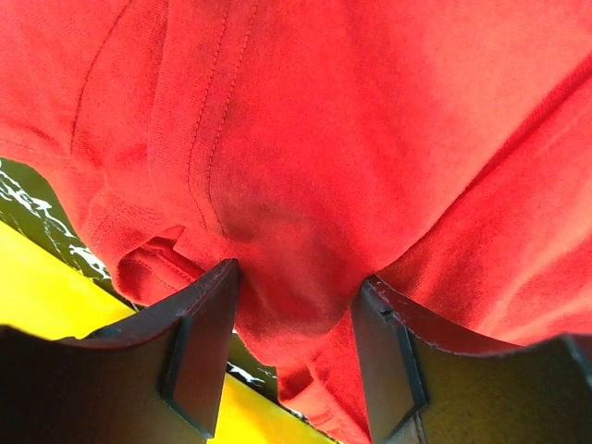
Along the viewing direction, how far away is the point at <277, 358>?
Maybe 15.7 centimeters.
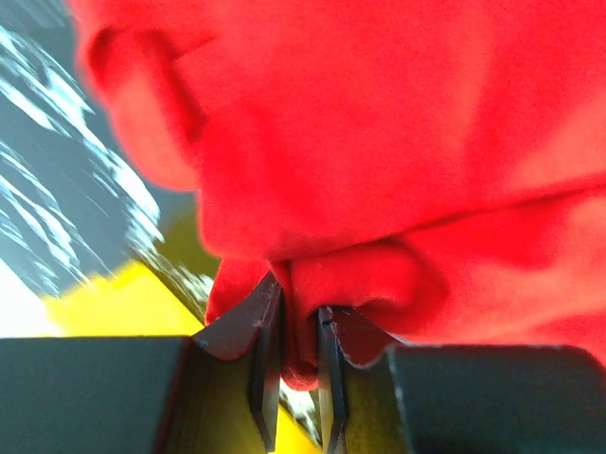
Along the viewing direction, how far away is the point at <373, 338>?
Maybe 7.9 centimeters.
